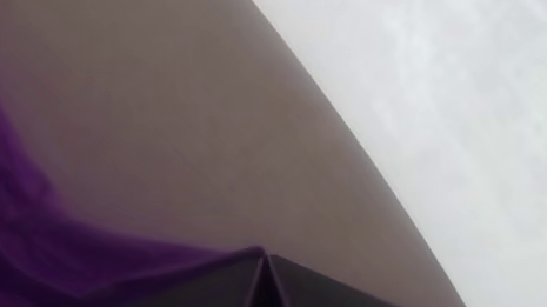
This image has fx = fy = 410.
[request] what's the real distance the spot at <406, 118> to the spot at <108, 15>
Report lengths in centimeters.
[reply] About 31.9 centimeters, straight-line.
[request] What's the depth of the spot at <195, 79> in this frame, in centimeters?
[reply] I'd estimate 20.5 centimeters.
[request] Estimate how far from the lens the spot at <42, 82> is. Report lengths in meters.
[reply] I'd say 0.177 meters.
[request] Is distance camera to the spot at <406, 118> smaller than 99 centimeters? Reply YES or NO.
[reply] YES.
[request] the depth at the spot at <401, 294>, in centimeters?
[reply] The depth is 19.3 centimeters.
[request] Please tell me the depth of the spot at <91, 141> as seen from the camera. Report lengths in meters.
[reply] It's roughly 0.174 meters from the lens.
